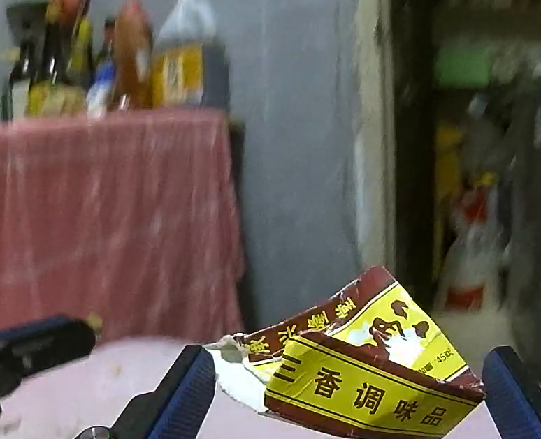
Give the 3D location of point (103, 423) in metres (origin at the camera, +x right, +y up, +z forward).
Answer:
(-0.140, -0.158, 0.297)

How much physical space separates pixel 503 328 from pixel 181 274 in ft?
3.963

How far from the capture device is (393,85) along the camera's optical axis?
2.315 ft

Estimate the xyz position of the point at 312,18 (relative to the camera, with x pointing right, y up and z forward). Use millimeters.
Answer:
(61, 347, 683)

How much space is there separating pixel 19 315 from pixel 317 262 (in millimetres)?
522

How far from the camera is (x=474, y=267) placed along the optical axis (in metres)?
1.472

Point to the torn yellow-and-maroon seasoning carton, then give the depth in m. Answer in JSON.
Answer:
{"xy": [375, 379], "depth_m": 0.101}

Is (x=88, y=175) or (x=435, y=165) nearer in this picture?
(x=88, y=175)

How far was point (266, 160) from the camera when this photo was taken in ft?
2.528

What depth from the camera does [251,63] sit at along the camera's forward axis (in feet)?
2.446

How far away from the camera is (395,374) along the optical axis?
0.331 ft

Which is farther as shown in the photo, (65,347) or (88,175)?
(88,175)

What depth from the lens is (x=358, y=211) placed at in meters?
0.722

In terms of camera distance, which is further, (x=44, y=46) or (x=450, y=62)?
(x=450, y=62)

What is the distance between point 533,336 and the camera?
3.144 ft

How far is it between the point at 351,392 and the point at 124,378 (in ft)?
1.038

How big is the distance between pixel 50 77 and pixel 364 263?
0.691 metres

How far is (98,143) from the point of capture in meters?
0.474
